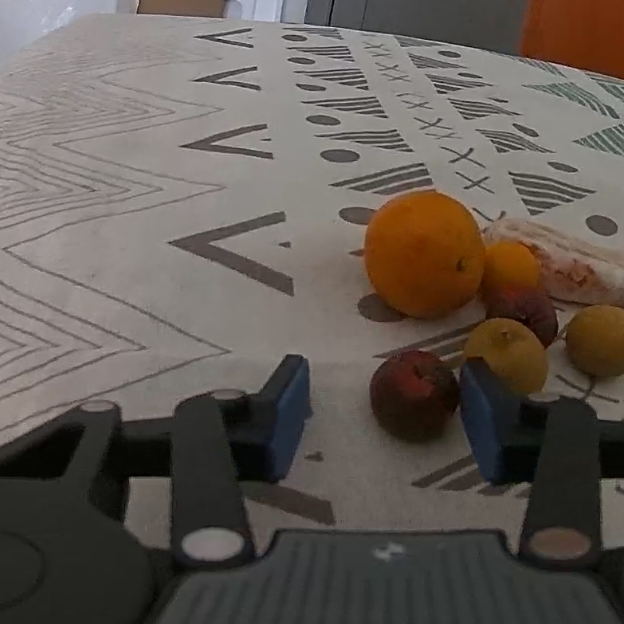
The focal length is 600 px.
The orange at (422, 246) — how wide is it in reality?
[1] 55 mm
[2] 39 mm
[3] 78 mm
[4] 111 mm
2
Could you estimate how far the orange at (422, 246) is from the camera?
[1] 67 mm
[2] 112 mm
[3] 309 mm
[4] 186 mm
4
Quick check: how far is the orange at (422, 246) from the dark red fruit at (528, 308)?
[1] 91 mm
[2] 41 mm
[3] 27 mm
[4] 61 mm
2
